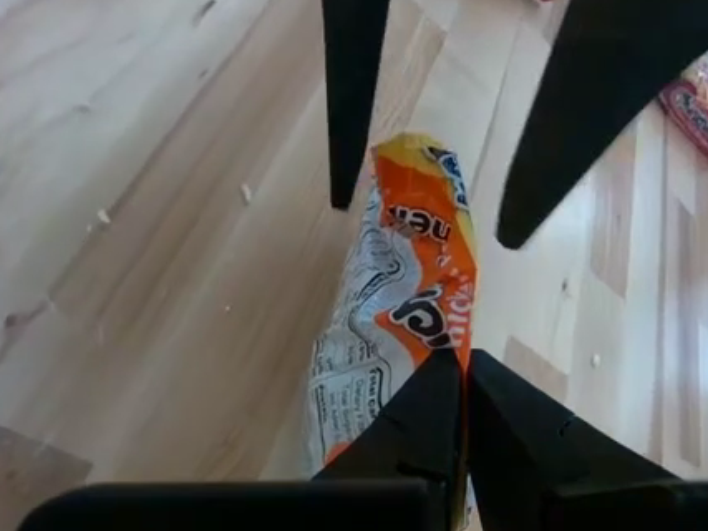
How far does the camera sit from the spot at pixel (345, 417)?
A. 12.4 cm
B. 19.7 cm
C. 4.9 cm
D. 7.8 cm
A
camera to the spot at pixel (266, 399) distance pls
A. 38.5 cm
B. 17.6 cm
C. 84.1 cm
B
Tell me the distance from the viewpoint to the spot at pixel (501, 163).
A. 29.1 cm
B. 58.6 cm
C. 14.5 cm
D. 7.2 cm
A
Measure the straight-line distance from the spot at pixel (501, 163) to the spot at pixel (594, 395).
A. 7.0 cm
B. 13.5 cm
B
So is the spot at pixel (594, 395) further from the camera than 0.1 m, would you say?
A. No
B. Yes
B
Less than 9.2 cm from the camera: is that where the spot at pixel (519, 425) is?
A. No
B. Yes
B
